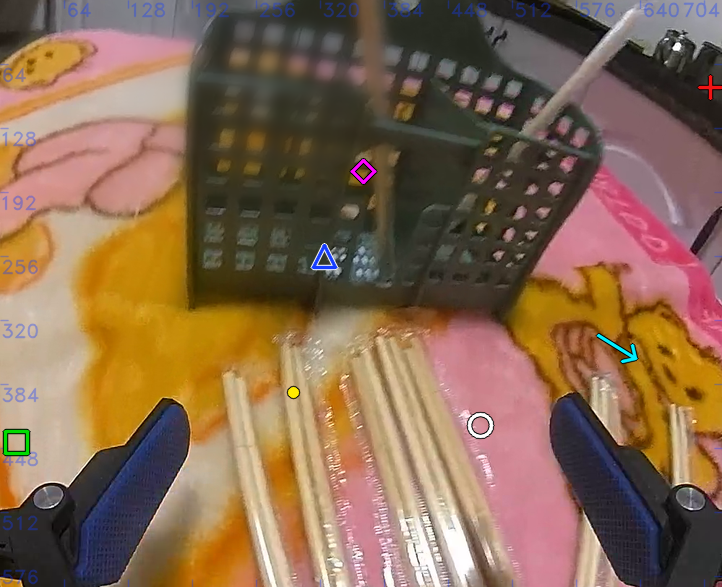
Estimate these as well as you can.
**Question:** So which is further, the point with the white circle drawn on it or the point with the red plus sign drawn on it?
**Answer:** The point with the red plus sign drawn on it.

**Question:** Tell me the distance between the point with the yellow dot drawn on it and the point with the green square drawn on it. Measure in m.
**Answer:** About 0.117 m.

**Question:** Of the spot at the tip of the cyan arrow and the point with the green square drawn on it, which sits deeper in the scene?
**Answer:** The spot at the tip of the cyan arrow.

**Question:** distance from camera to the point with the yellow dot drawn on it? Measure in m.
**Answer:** About 0.176 m.

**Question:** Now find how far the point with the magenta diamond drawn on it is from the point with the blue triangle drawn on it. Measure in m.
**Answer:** About 0.041 m.

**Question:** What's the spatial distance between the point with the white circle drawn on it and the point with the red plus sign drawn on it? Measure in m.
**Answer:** About 1.074 m.

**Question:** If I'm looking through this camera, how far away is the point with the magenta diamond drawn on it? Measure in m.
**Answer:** About 0.182 m.

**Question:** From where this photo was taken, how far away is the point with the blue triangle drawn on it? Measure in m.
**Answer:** About 0.195 m.

